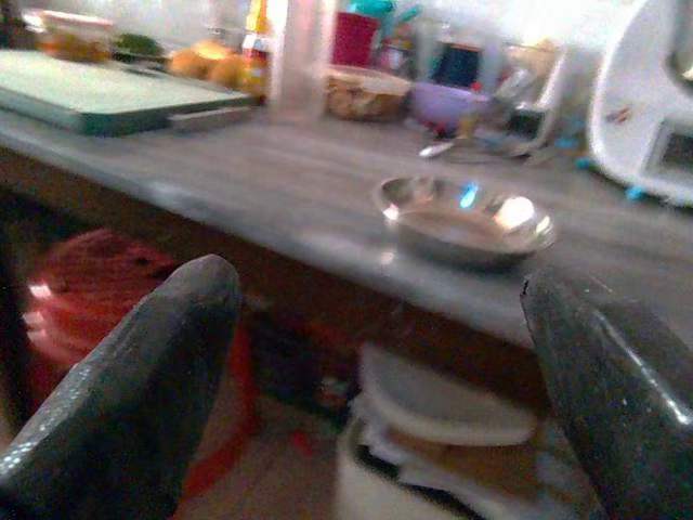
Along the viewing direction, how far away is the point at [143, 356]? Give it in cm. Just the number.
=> 6.3
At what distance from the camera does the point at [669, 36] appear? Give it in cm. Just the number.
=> 55.7
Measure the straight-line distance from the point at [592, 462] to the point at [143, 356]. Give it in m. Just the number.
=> 0.074
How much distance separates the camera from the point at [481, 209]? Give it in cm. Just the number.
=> 37.5
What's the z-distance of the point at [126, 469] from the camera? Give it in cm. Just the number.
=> 5.9
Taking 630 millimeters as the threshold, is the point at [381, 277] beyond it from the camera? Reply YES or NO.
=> NO
